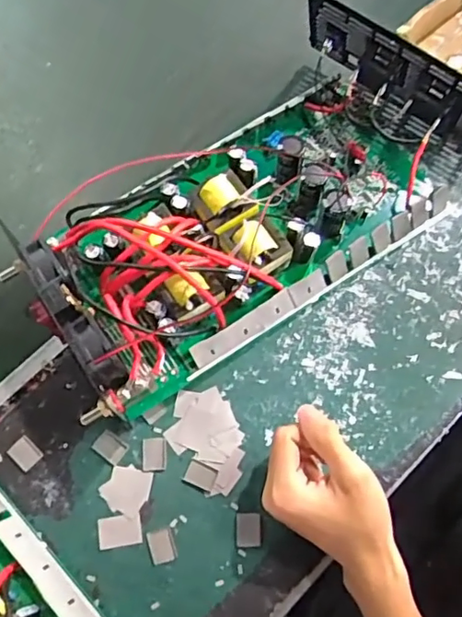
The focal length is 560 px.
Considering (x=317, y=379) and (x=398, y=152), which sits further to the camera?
(x=398, y=152)

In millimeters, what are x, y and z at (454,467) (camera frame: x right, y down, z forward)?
(246, 175, 605)

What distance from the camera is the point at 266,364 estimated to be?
1.516ft

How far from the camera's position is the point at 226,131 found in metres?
0.673

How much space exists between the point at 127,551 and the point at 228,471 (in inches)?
3.79

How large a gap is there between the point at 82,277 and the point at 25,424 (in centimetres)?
13.2

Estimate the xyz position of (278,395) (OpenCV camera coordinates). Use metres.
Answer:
(0.039, 0.071, 0.453)

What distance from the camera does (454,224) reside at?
49.7 cm

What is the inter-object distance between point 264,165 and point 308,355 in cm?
18.2

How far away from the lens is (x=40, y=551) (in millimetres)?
417

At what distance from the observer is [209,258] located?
433 millimetres

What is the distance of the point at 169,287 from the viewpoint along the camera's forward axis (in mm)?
446

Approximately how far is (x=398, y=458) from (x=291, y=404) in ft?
0.307

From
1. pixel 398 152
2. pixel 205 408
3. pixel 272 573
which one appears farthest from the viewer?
pixel 398 152

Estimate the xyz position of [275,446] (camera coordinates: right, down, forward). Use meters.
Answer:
(0.031, 0.094, 0.378)

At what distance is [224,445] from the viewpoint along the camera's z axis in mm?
442

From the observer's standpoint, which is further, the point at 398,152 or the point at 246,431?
the point at 398,152

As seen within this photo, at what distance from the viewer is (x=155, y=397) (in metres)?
0.447

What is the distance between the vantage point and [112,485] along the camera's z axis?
1.435 ft

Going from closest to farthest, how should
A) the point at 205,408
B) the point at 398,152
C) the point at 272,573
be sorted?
1. the point at 272,573
2. the point at 205,408
3. the point at 398,152

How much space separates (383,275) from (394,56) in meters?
0.187

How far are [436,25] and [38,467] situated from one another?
1.837 ft

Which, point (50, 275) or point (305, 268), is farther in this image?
point (305, 268)
